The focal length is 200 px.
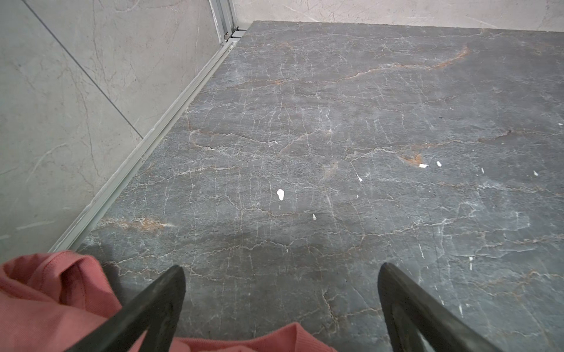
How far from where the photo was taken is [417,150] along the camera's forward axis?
18.7 cm

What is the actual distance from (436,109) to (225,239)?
24.6 centimetres

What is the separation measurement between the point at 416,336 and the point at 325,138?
0.159 metres

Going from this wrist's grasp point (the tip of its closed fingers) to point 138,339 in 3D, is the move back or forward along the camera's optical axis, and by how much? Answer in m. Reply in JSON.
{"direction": "back", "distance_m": 0.021}

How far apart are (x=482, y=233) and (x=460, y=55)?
240 millimetres

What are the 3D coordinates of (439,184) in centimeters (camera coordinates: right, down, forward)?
(13.3, 1.3, 16.6)

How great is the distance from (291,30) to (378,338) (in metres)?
0.394

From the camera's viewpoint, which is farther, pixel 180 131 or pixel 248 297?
pixel 180 131

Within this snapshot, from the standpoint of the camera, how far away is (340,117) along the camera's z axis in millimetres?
219

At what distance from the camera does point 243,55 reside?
312mm

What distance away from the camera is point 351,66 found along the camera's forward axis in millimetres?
270

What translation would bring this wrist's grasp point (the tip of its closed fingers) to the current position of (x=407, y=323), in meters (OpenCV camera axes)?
(0.048, 0.004, -0.020)

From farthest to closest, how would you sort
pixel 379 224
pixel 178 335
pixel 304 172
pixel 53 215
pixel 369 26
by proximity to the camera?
1. pixel 369 26
2. pixel 53 215
3. pixel 304 172
4. pixel 379 224
5. pixel 178 335

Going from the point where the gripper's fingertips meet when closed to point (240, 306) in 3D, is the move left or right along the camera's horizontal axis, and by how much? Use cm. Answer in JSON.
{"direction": "left", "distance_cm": 2.6}

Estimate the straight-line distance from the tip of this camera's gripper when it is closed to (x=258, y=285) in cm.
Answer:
5.2

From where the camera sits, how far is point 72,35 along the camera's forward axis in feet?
0.658

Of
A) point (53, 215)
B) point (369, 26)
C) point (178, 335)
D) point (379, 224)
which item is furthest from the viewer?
point (369, 26)

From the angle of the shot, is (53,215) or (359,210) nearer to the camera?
(359,210)

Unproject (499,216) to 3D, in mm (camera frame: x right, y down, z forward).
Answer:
(164, 34, 148)

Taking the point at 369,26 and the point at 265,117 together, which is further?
the point at 369,26

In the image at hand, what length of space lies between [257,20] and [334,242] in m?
0.403

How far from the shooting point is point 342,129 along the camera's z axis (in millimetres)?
209

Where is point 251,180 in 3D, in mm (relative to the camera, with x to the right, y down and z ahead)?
(-28, 11, 183)

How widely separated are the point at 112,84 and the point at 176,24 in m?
0.147

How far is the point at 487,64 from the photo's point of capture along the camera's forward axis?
0.249 metres

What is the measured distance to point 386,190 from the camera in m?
0.167

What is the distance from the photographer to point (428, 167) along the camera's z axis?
0.576 feet
